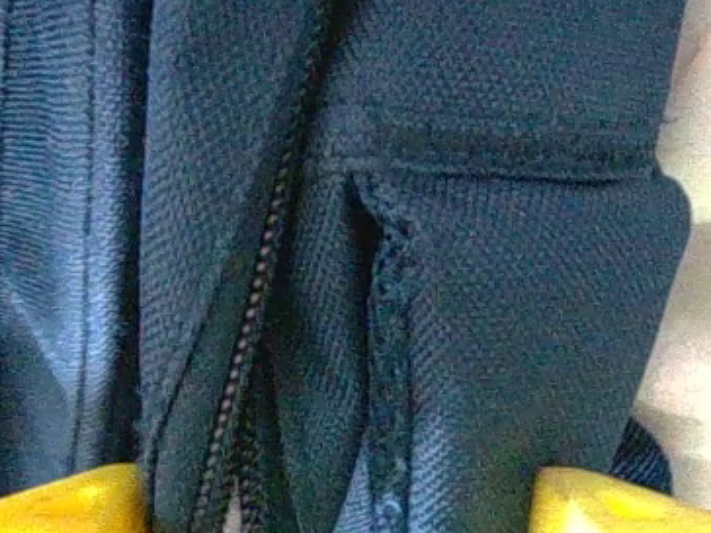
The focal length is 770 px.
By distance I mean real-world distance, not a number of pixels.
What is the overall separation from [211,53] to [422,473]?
49 millimetres

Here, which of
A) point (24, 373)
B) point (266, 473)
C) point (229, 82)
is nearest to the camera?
point (229, 82)

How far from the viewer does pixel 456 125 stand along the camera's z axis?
3.12 inches

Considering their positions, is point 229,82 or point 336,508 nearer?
point 229,82

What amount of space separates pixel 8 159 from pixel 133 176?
0.89 inches

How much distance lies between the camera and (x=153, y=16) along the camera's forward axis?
0.071 m

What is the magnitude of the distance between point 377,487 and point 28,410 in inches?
2.66

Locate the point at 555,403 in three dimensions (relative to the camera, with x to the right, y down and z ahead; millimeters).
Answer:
(23, 15, 89)

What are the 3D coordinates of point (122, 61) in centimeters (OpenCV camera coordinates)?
(-2.4, -2.1, 7.7)

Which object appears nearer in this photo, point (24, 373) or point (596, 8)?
point (596, 8)

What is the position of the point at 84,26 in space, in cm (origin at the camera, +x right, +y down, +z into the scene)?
(-2.8, -2.5, 7.7)

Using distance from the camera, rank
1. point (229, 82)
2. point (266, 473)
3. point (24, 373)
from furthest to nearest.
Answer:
1. point (24, 373)
2. point (266, 473)
3. point (229, 82)

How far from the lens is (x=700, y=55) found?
9.8 cm

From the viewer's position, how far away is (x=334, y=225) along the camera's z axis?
0.079m

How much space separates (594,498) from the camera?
8.3 cm

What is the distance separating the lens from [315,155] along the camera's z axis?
0.079 meters

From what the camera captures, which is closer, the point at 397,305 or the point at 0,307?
the point at 397,305

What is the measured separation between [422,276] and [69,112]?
1.70 inches

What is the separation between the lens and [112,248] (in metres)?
0.091

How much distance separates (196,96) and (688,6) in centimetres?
6.5

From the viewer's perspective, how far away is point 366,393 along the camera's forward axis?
8.8 centimetres

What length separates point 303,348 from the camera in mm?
86

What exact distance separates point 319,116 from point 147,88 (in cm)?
1.8
